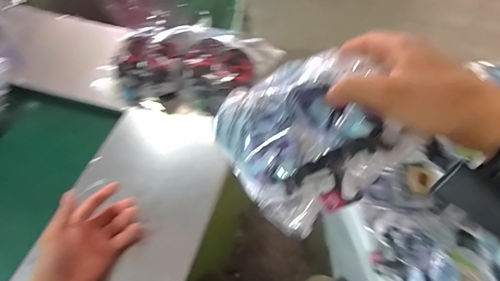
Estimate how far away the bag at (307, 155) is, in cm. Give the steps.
Opposite edges: (228, 156), (379, 66)
Physical size ~ 16.0 cm
Apparent size = sqrt((379 - 228)**2 + (156 - 66)**2) = 176 px
Focal length ~ 330 px
Depth = focal length * physical size / apparent size = 330 * 16.0 / 176 = 30.0 cm
